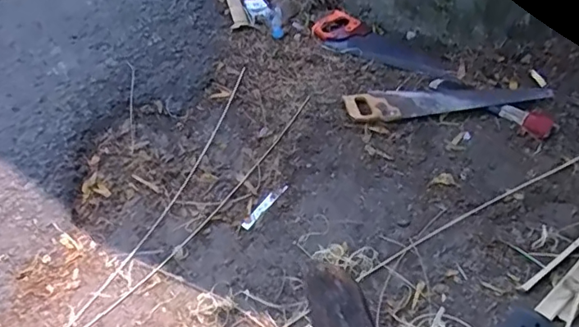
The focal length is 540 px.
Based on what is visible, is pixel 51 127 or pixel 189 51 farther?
pixel 189 51

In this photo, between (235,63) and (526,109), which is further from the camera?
(235,63)

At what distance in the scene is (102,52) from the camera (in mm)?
1602

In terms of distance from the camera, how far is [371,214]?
120.0 cm

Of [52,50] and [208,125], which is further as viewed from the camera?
[52,50]

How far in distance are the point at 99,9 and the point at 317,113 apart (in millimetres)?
861

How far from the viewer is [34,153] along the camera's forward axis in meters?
1.317

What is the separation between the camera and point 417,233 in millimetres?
1153

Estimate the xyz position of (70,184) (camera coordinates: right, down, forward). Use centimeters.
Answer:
(-51.9, 5.0, 127.1)

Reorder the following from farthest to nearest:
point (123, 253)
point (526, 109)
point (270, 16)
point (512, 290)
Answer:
point (270, 16)
point (526, 109)
point (123, 253)
point (512, 290)

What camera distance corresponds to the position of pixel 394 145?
53.21 inches

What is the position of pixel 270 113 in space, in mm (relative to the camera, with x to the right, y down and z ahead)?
(-53, -136, 1463)

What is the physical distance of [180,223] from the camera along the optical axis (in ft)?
4.015

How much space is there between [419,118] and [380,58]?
0.949 ft

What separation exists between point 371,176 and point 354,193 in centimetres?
7.3

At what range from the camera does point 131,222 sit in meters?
1.240

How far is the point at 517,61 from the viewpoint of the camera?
147.2 centimetres

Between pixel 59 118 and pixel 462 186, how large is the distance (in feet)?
3.359

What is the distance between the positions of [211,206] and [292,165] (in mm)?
224

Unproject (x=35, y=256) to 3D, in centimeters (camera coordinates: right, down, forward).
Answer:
(-53.4, 19.6, 112.5)

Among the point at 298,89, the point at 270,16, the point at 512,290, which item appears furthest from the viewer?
the point at 270,16

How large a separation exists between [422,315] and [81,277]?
69.5 cm

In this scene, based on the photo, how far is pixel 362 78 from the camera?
1.539 metres
